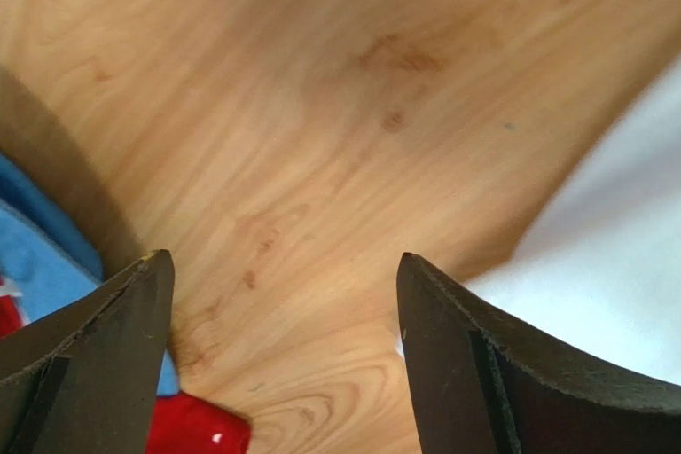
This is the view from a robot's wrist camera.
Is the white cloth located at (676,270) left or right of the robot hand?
right
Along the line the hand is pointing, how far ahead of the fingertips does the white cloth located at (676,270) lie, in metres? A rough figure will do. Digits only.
0.01
